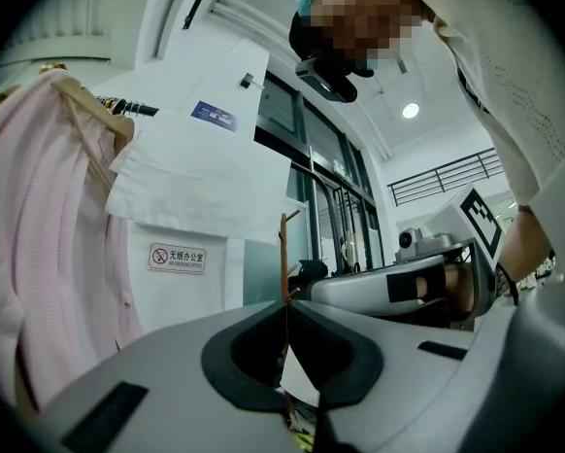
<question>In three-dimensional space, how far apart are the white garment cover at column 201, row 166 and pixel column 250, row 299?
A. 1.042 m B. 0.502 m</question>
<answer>A</answer>
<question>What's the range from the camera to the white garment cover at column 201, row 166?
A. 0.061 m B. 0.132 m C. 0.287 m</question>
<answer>C</answer>
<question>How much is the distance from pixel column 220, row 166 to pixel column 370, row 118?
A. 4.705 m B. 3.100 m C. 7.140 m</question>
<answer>A</answer>
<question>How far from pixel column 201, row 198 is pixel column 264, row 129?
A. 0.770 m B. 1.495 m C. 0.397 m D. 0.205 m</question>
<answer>B</answer>
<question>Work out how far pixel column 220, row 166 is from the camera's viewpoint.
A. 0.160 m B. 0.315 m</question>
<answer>B</answer>
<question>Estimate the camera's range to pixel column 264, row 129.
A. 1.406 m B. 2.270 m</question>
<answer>A</answer>
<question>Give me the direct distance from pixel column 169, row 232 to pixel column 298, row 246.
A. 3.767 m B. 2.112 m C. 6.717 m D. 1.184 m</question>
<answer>D</answer>
